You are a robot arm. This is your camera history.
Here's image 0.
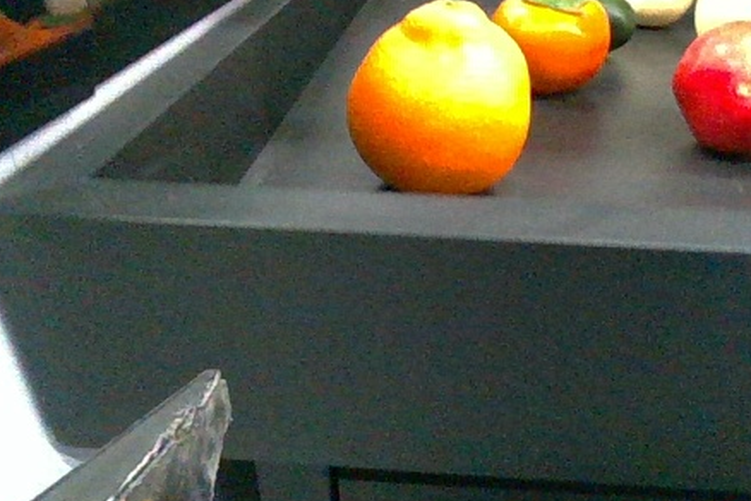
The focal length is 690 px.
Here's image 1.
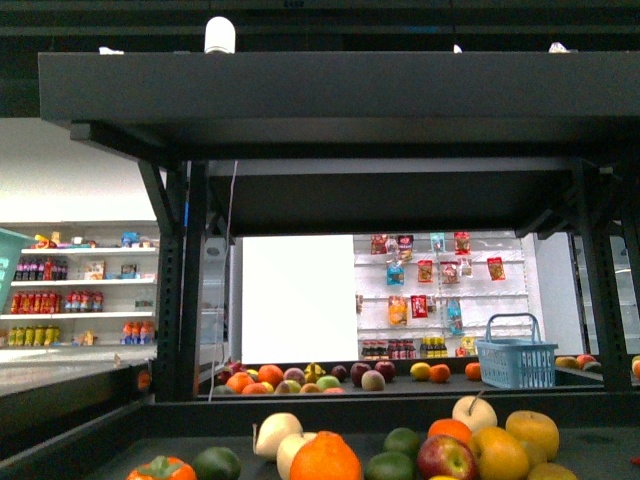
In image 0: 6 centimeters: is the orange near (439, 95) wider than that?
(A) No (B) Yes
B
